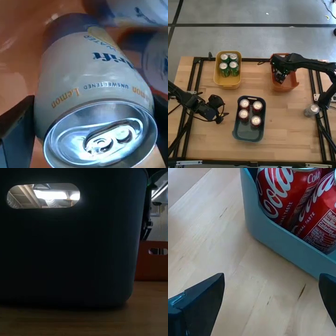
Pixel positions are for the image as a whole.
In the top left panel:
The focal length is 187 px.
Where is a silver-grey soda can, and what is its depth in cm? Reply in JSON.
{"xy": [92, 104], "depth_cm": 7.7}
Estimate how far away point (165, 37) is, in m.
0.154
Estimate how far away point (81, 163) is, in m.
0.097
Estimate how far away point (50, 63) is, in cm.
10.5
